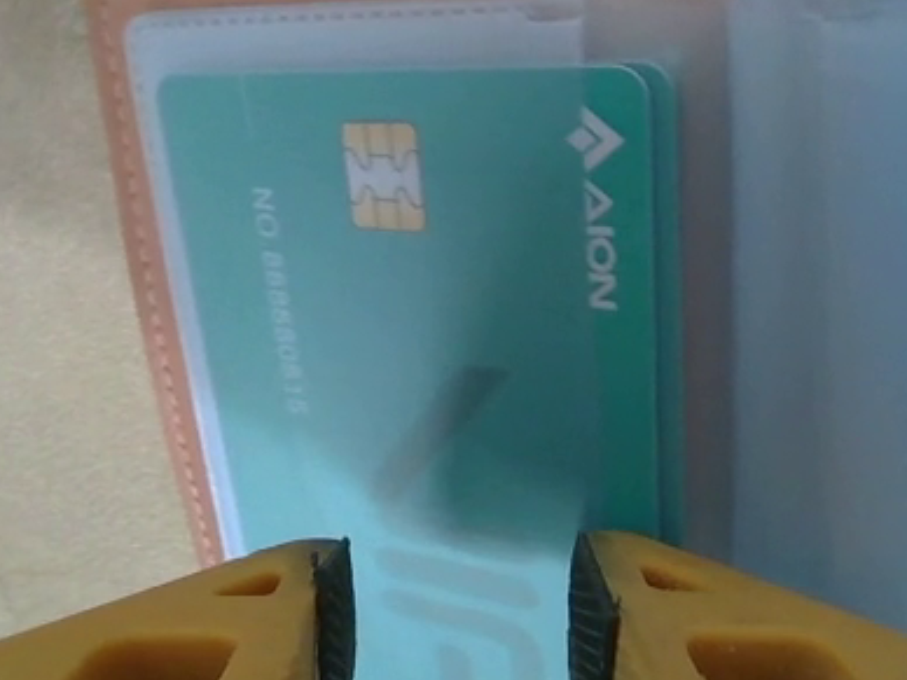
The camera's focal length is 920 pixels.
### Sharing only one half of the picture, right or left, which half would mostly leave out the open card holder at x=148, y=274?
right

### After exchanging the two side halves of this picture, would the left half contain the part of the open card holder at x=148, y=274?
no

